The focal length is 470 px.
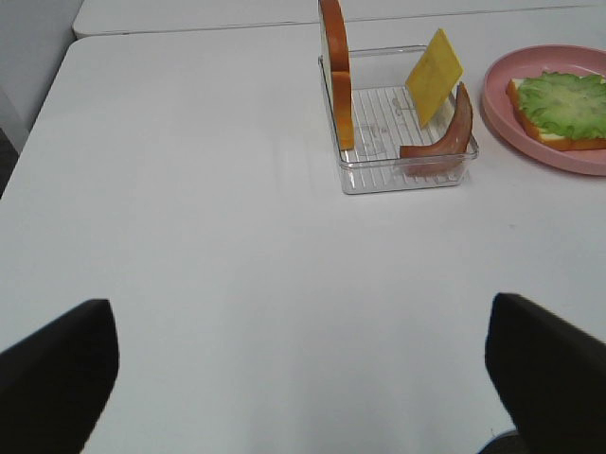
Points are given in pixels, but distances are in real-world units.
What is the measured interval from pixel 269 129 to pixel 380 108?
13.7cm

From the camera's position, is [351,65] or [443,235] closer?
[443,235]

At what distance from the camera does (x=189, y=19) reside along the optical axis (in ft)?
2.33

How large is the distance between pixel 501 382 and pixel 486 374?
271 millimetres

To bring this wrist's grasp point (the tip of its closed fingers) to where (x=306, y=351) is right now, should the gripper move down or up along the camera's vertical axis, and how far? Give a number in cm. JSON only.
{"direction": "down", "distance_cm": 8.3}

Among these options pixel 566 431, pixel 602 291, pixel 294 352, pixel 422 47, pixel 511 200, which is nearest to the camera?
pixel 566 431

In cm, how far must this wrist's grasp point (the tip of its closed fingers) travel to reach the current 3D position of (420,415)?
26.1

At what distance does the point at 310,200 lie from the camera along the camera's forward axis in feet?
1.55

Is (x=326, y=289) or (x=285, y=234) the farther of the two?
(x=285, y=234)

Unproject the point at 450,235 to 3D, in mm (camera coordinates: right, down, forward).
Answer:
(140, 27, 442)

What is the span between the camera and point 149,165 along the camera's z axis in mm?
510

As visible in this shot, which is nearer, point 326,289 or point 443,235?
point 326,289

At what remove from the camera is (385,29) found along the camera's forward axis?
68.1cm

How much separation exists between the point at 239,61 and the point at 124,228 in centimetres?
29.6

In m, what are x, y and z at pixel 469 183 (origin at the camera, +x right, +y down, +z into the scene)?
(0.173, -0.023, 0.483)

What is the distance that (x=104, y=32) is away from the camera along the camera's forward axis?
0.69 metres

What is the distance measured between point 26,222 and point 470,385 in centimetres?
42.6

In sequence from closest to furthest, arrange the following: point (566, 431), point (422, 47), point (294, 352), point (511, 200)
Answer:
point (566, 431) < point (294, 352) < point (511, 200) < point (422, 47)

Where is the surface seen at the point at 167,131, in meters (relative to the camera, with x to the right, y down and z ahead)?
(-0.156, -0.086, 0.545)

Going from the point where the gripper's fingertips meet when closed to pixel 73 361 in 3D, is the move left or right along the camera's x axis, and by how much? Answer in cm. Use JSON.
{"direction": "left", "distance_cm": 4.8}

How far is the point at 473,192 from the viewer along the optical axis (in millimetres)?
475

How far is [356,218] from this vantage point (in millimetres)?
456

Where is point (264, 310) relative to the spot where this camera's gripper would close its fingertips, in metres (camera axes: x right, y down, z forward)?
(-0.031, 0.057, 0.273)

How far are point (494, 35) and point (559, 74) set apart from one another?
0.472ft

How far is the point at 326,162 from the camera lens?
1.667ft

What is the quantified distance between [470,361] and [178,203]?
303 millimetres

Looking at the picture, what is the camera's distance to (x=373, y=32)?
676mm
